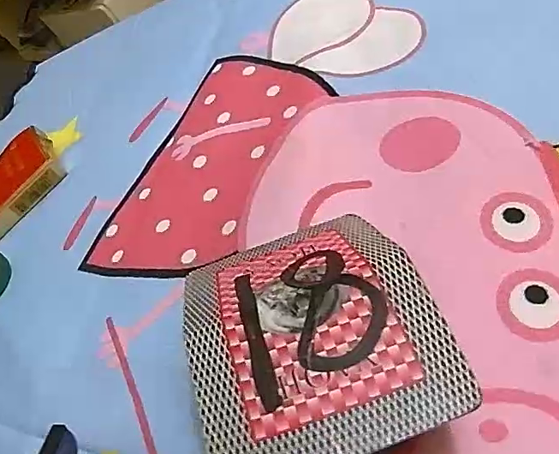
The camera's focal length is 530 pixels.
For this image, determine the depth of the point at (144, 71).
approx. 312 millimetres
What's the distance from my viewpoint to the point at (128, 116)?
approx. 285 millimetres
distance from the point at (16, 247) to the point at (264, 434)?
approx. 219 millimetres
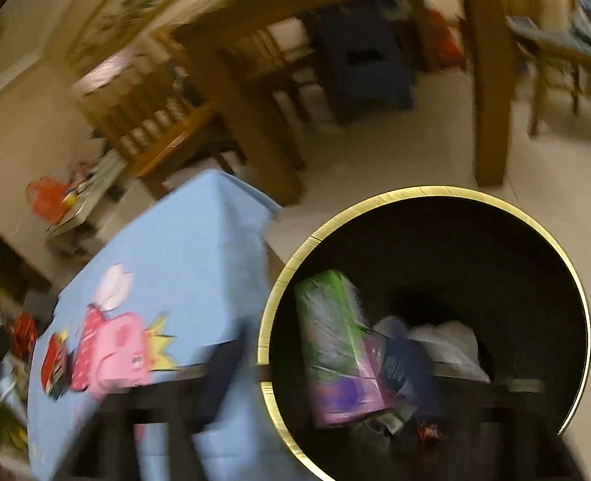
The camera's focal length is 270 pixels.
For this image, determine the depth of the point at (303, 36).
approx. 1574 millimetres
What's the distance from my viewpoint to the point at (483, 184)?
approx. 672 millimetres
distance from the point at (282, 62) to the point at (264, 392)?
approx. 1188 millimetres
